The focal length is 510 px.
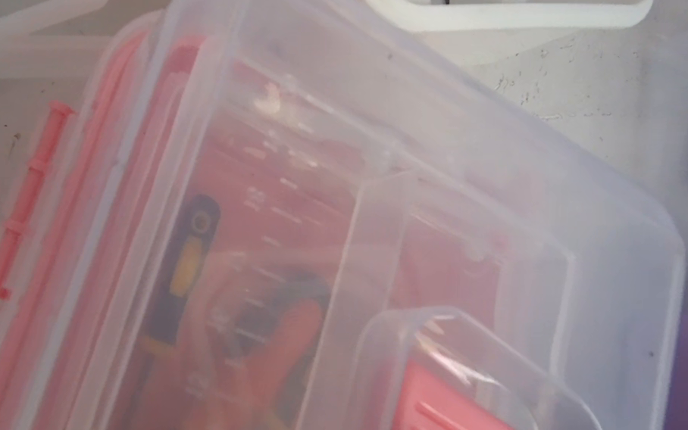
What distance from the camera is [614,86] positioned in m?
0.382

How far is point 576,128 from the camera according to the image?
0.357 m

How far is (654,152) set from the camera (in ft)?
1.304

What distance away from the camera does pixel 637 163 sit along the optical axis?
1.268 ft

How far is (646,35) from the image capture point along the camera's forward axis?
408 millimetres

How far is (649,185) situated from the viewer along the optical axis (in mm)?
391
